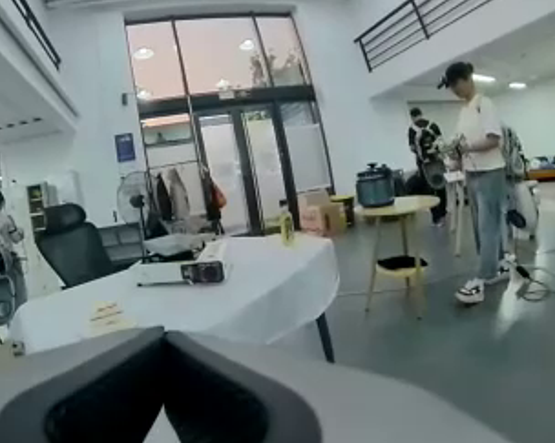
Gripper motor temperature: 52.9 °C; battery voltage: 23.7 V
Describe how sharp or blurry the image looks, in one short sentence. The image is somewhat soft and blurry, with little fine detail.
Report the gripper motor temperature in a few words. 52.9 °C
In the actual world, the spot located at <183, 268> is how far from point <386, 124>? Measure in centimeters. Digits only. 616
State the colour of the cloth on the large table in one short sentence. The cloth on the large table is white.
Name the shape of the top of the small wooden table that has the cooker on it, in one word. Round
